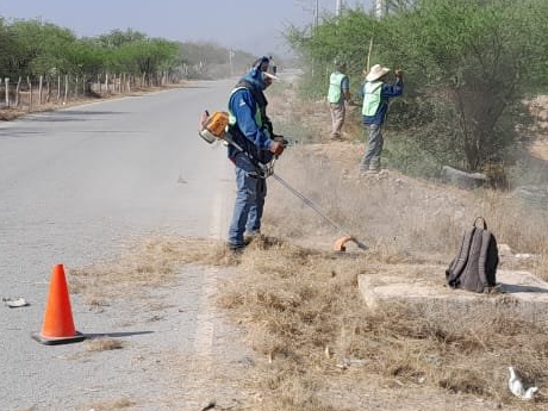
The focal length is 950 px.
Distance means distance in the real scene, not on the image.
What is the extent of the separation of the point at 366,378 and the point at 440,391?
0.42 meters

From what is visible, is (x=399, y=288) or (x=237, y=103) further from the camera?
(x=237, y=103)

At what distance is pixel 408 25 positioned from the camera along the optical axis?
54.5 ft

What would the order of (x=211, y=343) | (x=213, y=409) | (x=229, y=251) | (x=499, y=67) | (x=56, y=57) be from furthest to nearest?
(x=56, y=57), (x=499, y=67), (x=229, y=251), (x=211, y=343), (x=213, y=409)

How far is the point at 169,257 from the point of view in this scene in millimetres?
8765

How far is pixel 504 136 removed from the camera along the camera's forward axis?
17.6 meters

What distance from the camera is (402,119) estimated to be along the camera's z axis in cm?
1808

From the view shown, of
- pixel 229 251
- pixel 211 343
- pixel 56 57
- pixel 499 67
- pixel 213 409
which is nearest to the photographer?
pixel 213 409

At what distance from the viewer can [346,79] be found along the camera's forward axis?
19.1m

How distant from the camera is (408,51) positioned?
16647 millimetres

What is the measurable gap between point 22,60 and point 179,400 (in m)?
43.1

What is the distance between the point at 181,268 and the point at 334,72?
11781mm

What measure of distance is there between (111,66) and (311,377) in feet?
241

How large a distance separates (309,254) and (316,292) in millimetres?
1434

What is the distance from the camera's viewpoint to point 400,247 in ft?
29.1

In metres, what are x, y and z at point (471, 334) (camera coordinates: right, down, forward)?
(1.24, 0.81, 6.04)

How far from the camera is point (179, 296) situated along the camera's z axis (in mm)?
7437

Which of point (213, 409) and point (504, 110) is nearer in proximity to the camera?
point (213, 409)

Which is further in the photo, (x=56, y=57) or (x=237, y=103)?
(x=56, y=57)

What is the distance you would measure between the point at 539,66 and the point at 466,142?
1846 mm

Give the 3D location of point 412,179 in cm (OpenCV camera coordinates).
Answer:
(203, -39, 1396)

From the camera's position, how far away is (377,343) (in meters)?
5.92

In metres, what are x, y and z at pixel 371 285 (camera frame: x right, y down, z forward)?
(0.69, 0.57, 6.84)
